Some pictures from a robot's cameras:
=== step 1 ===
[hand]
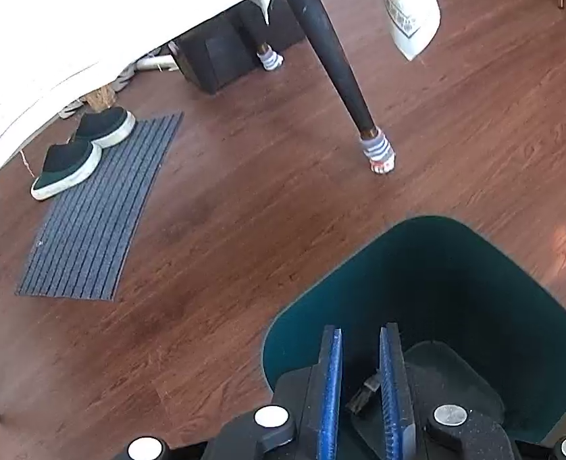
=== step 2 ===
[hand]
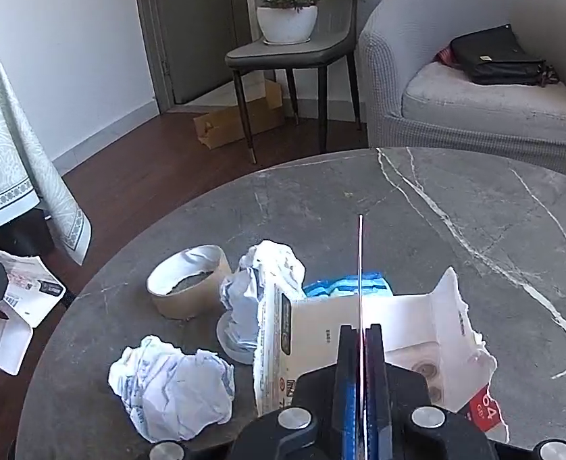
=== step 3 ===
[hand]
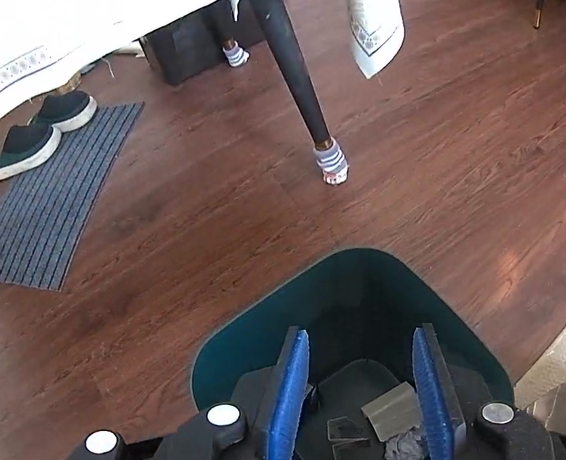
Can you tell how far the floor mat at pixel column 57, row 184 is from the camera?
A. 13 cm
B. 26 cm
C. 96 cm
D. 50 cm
C
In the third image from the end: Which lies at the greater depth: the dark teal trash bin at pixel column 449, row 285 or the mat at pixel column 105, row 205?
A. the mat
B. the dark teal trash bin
A
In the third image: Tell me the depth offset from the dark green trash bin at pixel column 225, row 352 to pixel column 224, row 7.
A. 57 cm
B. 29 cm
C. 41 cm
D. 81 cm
A
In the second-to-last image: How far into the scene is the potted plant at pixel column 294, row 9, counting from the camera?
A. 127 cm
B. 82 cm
A
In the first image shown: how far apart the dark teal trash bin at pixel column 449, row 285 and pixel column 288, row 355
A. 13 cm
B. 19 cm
B
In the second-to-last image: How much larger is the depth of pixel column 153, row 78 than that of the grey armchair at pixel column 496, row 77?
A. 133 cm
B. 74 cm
A
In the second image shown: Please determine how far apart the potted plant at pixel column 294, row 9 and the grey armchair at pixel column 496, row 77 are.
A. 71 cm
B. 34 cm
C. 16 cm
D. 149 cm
A
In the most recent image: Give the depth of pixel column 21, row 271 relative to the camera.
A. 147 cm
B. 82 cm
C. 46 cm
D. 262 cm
B
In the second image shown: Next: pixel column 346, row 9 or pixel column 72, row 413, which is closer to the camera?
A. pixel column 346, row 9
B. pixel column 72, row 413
B
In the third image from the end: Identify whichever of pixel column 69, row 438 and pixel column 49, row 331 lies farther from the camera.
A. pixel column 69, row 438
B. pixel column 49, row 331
B
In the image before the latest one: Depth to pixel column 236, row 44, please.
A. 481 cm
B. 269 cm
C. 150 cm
B
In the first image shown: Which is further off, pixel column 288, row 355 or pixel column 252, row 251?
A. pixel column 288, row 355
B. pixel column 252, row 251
B
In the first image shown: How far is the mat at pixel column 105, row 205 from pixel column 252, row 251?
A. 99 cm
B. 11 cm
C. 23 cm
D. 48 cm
D
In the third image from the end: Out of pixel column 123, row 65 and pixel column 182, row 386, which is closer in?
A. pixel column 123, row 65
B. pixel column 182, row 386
A
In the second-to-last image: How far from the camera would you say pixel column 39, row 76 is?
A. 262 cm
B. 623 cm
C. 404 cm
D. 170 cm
D
